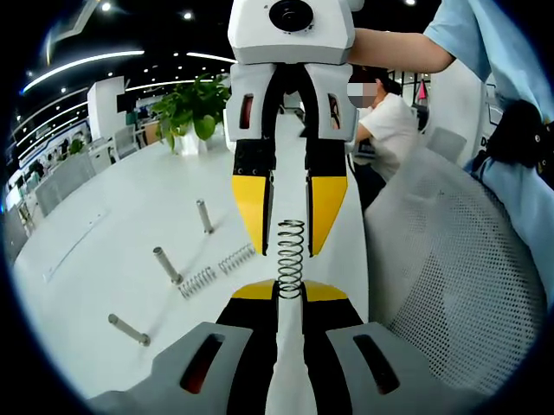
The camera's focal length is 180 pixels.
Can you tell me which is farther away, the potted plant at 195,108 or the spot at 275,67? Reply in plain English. Comparing how far the potted plant at 195,108 and the spot at 275,67 are from the camera, the farther is the potted plant at 195,108.
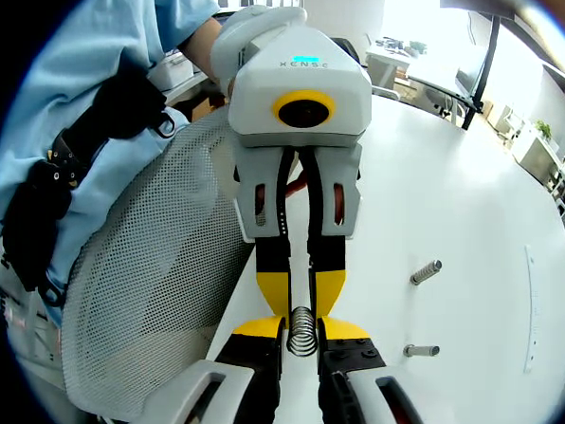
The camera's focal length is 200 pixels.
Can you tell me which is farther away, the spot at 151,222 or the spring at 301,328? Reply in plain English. Comparing how far the spot at 151,222 and the spring at 301,328 are from the camera, the farther is the spot at 151,222.
